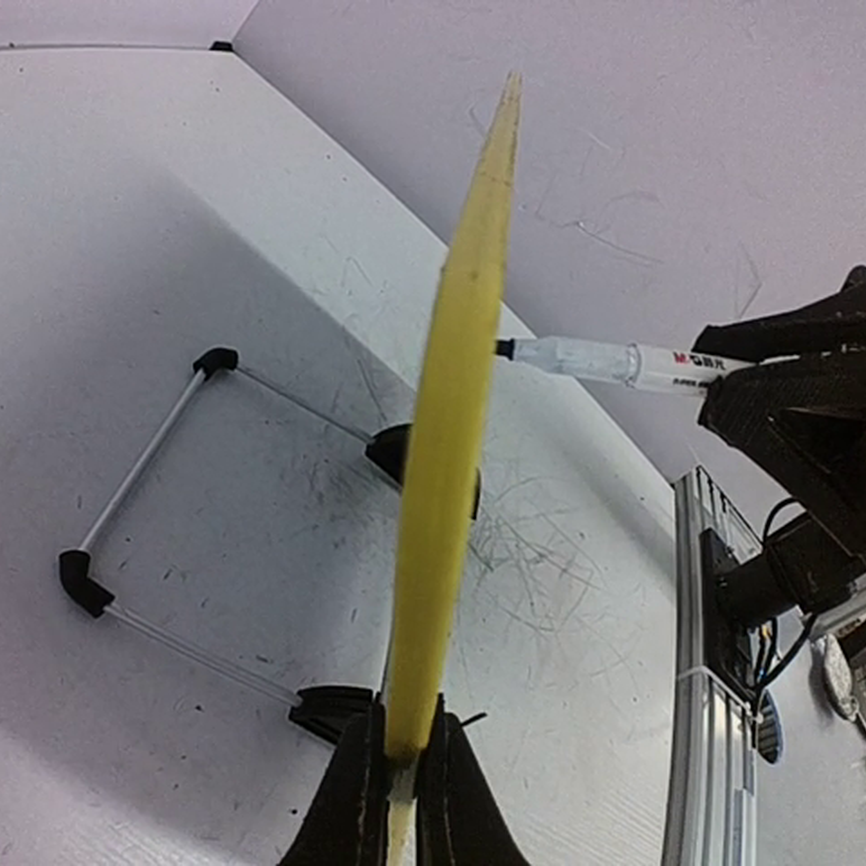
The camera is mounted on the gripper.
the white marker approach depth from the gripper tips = 0.062 meters
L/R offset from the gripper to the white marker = right: 0.053 meters
